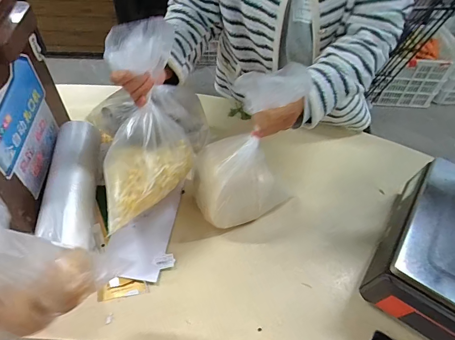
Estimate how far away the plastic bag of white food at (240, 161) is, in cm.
60.4
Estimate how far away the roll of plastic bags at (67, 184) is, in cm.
69.3
